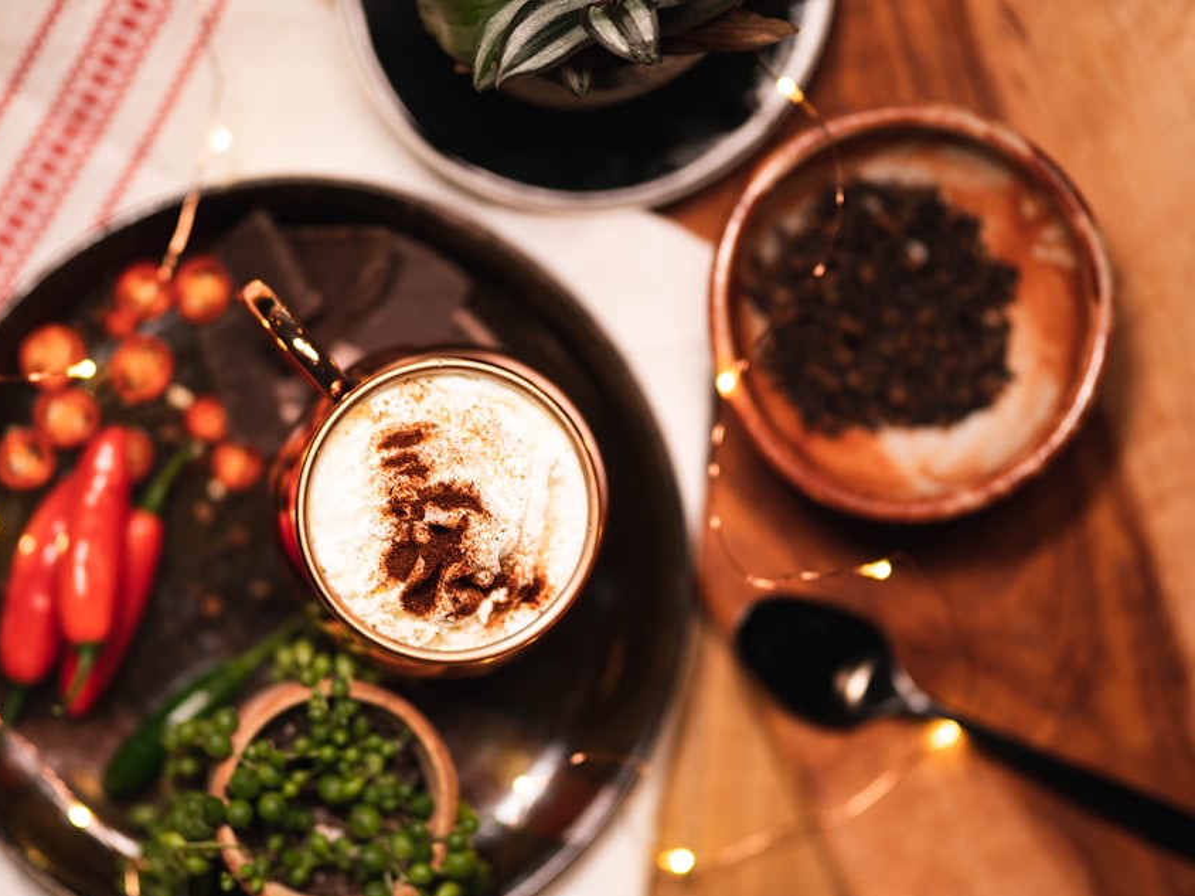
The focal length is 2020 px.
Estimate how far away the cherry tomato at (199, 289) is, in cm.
63.8
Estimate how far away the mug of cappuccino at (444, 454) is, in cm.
56.9
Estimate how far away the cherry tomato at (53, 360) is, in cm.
63.5
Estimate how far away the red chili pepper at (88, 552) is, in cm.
62.6
